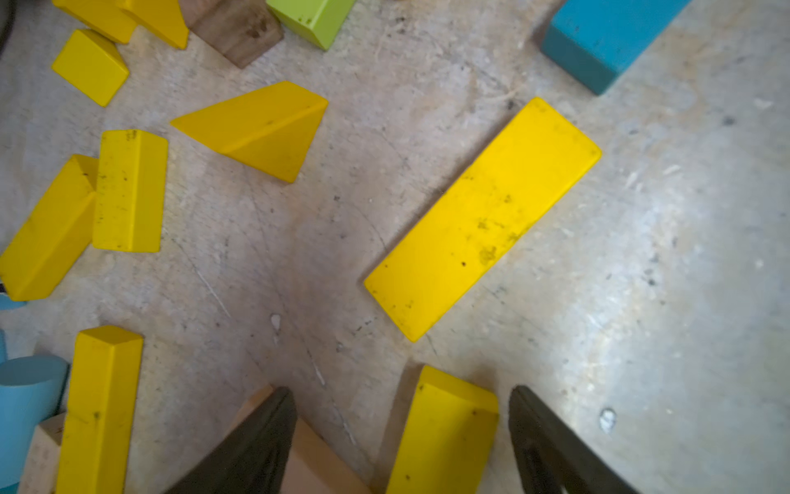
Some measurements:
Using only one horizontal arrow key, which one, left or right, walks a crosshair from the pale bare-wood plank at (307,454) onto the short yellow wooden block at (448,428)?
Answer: Right.
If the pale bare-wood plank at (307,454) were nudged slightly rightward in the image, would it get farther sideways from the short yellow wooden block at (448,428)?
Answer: No.
